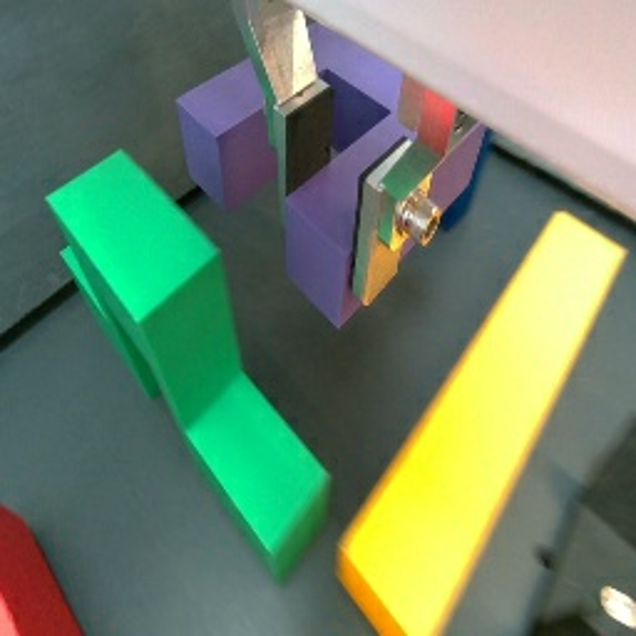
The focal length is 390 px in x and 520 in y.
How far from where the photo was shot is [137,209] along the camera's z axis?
134 mm

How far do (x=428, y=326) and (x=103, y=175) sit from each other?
181 millimetres

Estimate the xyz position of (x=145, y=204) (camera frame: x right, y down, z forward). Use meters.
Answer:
(-0.057, -0.030, 0.135)

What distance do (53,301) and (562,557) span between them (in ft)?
0.97

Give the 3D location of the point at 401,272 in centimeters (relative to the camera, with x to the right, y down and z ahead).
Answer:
(6.0, -2.4, 25.7)

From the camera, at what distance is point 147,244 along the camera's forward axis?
0.414 ft

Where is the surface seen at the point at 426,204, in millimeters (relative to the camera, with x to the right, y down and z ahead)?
(35, -26, 117)

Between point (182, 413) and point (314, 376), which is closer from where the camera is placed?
point (182, 413)

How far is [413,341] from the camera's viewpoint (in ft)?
0.76

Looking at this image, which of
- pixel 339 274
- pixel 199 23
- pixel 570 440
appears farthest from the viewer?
pixel 199 23

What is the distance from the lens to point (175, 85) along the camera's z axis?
0.27m

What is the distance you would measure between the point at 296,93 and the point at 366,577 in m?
0.14

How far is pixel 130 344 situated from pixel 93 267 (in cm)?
5.9

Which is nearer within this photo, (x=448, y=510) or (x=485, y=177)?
(x=448, y=510)

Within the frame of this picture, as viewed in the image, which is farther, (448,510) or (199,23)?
(199,23)

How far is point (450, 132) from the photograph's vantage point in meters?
0.11

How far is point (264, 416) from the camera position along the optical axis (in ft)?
0.52

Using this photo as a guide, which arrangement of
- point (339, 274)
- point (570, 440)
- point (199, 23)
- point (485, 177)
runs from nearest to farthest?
point (339, 274) → point (570, 440) → point (199, 23) → point (485, 177)

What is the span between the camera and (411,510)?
15.0cm

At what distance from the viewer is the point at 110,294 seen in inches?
5.00

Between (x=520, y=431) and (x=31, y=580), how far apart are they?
0.20 meters

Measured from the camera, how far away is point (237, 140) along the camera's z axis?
181 mm

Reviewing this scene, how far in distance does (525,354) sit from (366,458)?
0.280ft
